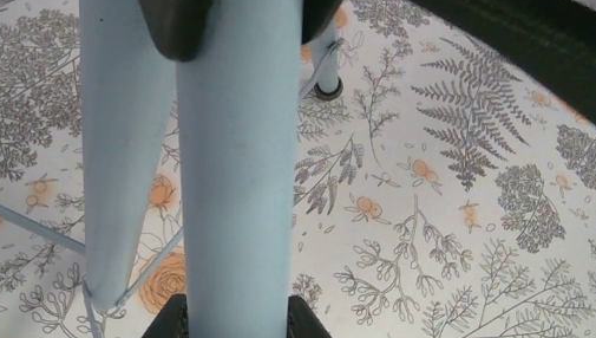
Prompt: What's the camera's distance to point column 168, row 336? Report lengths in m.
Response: 0.07 m

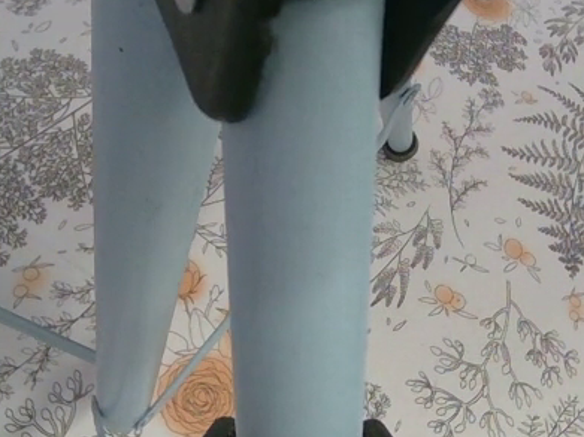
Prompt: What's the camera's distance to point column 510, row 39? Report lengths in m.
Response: 0.46 m

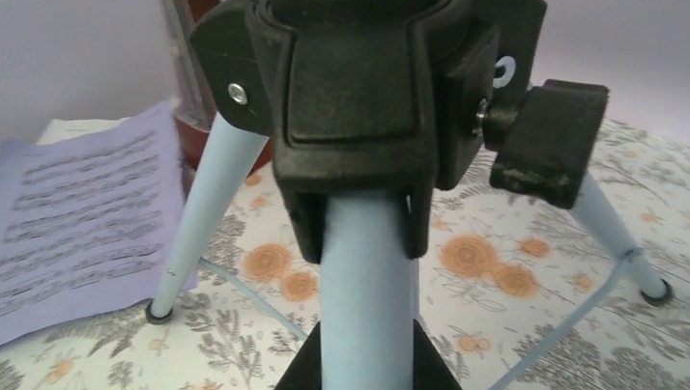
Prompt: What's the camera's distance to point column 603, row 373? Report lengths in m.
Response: 0.26 m

